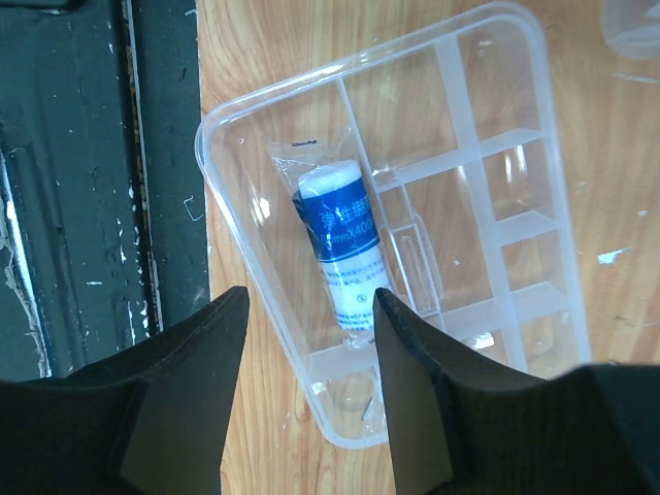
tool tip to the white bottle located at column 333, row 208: 5 centimeters.
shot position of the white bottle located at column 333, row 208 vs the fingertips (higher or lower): Higher.
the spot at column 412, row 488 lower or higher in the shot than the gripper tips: Lower.
